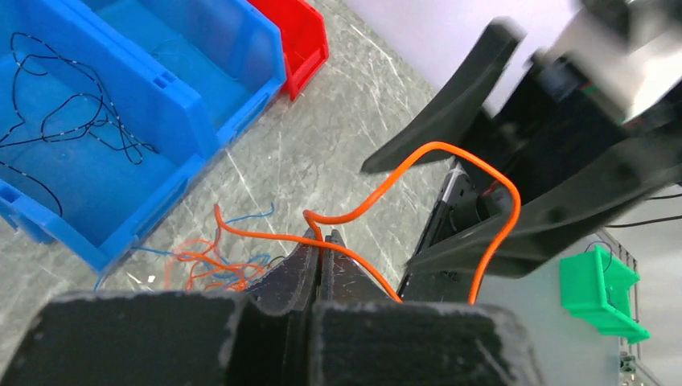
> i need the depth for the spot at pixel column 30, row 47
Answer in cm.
33.9 cm
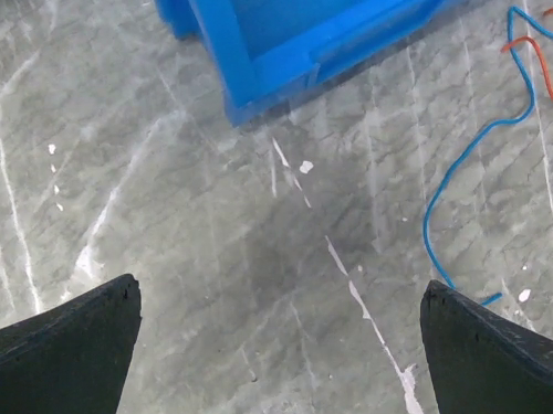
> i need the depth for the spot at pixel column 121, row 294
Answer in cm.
13.2 cm
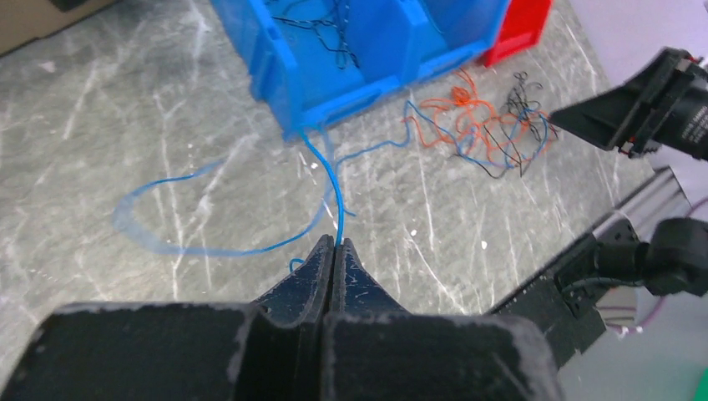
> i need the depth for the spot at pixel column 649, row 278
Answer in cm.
44.7 cm
